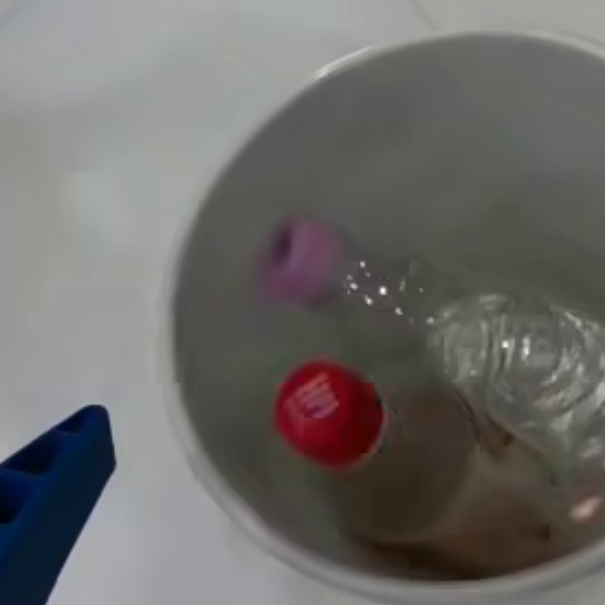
1. quick one: does the plastic bottle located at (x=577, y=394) move right or left to get to the purple cap located at (x=300, y=262)? Return JSON.
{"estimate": "left"}
2. Is the purple cap located at (x=300, y=262) too wide to go between the gripper's fingers at their full opening of 1 cm? Return JSON.
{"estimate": true}
3. For reaching the plastic bottle, does the purple cap located at (x=300, y=262) go up or down in the picture? Return JSON.
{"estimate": "down"}
